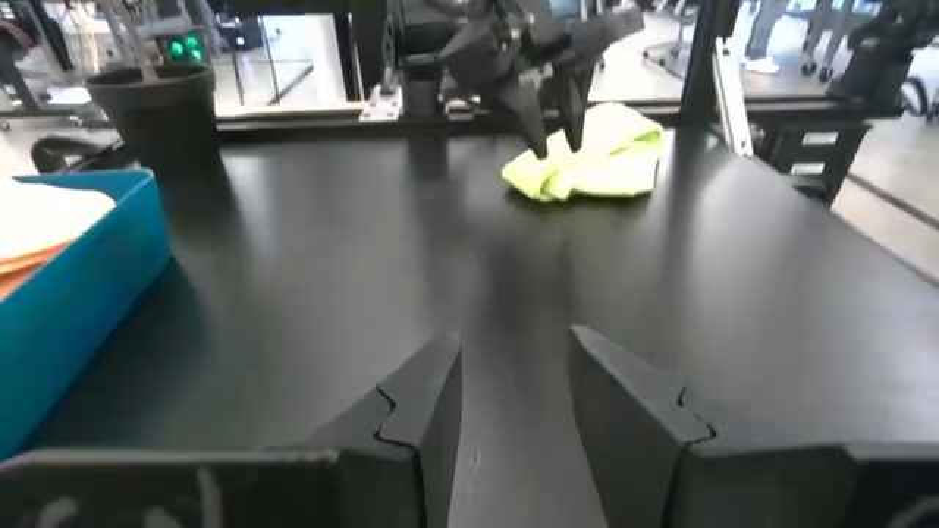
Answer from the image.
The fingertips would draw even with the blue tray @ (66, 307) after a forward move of 13.7 centimetres.
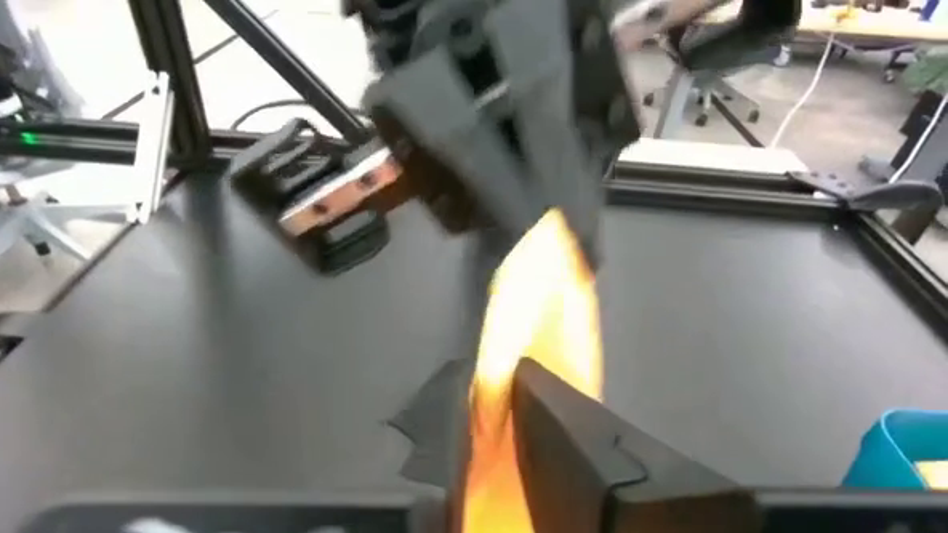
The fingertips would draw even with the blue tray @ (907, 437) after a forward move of 13.2 centimetres.
